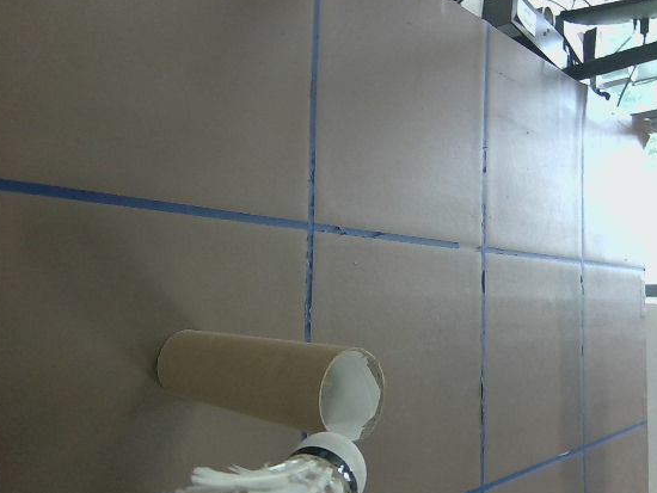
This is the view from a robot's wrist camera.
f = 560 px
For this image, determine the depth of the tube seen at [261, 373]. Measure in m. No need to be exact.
0.42 metres.
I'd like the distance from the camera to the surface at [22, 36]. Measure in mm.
485 millimetres.
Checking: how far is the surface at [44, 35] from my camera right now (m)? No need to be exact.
0.50 metres.
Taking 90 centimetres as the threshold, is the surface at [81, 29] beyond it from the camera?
No.
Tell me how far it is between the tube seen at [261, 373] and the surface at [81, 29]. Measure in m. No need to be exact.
0.36 metres.
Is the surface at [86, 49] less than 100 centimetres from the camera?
Yes.
